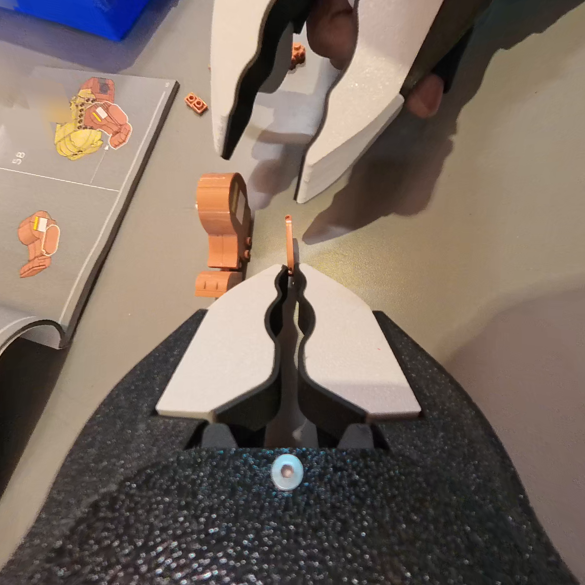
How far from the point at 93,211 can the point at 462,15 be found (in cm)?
20.8

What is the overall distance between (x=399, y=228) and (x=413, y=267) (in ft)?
0.078

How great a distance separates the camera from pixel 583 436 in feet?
0.394

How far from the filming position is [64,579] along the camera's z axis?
3.8 cm

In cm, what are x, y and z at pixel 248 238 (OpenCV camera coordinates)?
(-2.5, -3.1, 15.4)

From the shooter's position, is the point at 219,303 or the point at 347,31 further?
the point at 347,31

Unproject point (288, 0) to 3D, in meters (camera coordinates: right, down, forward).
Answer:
(-0.002, -0.111, 0.101)

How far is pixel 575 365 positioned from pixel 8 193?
13.80 inches

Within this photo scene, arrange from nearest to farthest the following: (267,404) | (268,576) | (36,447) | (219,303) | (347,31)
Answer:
(268,576)
(267,404)
(219,303)
(347,31)
(36,447)

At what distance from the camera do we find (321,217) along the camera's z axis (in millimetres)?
159

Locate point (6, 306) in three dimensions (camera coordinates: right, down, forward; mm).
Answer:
(-173, 8, 163)

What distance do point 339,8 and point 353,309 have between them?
13.9 centimetres

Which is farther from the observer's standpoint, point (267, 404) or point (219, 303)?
point (219, 303)

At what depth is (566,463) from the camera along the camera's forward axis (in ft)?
0.389

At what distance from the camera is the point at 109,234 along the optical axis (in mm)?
168

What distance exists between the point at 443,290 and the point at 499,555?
0.389 ft

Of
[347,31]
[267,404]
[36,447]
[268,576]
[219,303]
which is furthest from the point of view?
[36,447]

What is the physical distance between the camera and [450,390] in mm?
69

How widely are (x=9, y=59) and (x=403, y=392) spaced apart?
37.9 cm

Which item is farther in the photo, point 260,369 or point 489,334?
point 489,334

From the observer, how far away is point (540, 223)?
0.469 ft

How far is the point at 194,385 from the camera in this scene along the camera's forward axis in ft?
0.226

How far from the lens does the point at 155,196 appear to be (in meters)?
0.175
